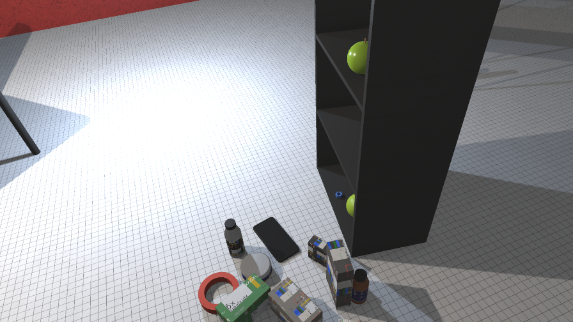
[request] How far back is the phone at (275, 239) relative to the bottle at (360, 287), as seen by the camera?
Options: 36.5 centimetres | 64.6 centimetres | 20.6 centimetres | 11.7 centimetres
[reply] 20.6 centimetres
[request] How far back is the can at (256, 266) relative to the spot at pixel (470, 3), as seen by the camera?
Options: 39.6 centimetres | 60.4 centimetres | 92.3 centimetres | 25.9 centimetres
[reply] 39.6 centimetres
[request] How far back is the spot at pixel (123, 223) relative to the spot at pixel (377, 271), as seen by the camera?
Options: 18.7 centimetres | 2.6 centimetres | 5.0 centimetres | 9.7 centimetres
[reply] 18.7 centimetres
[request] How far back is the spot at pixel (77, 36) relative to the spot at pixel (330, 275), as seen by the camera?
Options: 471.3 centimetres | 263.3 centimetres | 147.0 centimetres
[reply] 147.0 centimetres
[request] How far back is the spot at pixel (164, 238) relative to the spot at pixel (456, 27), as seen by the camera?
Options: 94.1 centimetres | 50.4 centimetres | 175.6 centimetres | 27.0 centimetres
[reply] 50.4 centimetres
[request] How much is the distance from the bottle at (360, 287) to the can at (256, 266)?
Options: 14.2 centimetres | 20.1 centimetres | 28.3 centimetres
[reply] 28.3 centimetres
